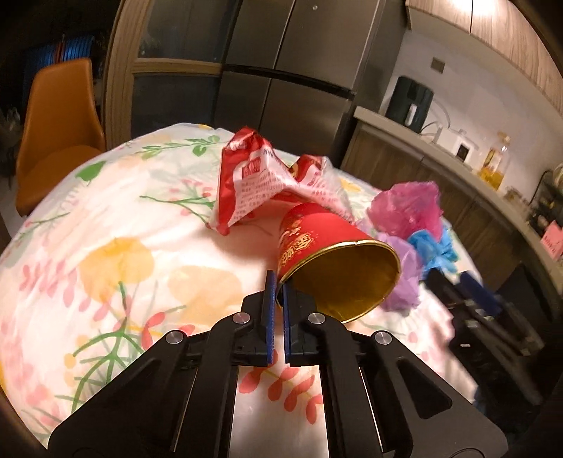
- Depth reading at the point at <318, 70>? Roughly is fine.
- 66 centimetres.
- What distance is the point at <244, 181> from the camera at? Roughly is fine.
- 15 centimetres.
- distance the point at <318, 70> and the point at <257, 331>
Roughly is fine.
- 88 centimetres.
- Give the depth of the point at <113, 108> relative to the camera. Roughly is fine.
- 61 centimetres.
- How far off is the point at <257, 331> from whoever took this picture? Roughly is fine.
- 7 centimetres.
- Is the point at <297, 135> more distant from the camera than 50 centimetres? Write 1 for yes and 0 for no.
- 1
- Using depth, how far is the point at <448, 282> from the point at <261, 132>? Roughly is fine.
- 96 centimetres.
